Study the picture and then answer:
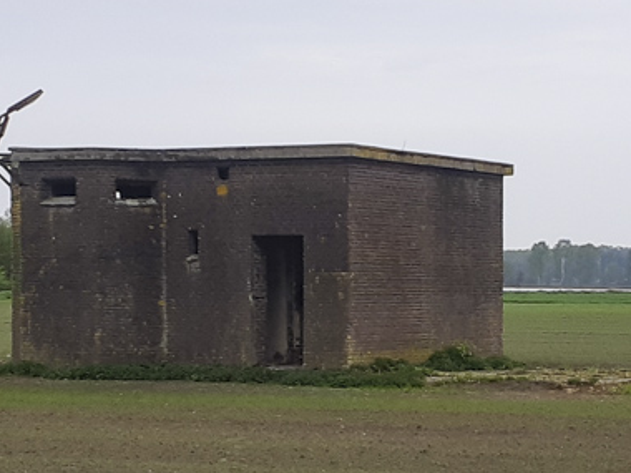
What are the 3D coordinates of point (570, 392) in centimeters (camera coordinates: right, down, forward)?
(454, 278, 2840)

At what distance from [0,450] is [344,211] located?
40.5 feet

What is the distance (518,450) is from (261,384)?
11004 mm

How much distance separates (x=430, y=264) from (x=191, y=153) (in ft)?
17.5

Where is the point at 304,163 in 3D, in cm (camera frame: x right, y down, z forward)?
(-21, -140, 3069)

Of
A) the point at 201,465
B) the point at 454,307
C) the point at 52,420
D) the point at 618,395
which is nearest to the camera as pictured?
the point at 201,465

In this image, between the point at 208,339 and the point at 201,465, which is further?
the point at 208,339

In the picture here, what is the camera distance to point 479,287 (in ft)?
111

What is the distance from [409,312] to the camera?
31.9 metres

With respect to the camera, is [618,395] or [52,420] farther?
[618,395]

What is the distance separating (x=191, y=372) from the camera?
30.9 meters

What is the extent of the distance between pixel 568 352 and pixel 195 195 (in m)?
15.0

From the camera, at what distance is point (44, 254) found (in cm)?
3243

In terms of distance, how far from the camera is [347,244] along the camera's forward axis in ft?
99.9

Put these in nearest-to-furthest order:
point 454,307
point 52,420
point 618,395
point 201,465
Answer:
point 201,465, point 52,420, point 618,395, point 454,307

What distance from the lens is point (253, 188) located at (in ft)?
102

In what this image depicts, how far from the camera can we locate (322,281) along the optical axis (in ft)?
101

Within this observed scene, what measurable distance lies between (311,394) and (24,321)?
7715mm

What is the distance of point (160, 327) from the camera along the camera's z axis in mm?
31826

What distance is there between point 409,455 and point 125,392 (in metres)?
10.2

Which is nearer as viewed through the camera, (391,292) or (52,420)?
(52,420)

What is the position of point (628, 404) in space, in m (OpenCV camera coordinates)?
(5.16, 2.77, 26.32)

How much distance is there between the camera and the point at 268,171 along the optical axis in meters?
31.0
